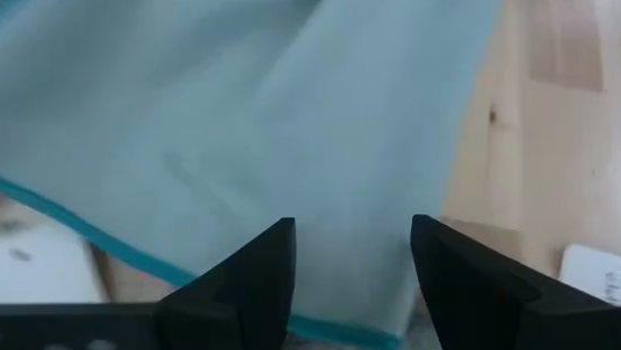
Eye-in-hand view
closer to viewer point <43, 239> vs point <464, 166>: Point <43, 239>
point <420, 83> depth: 153 mm
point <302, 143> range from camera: 141 mm
